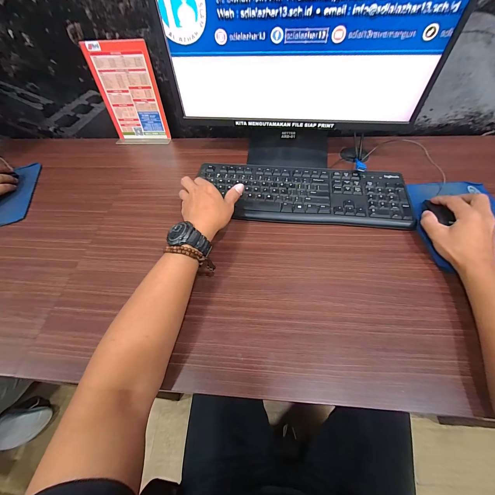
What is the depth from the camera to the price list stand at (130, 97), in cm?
58.1
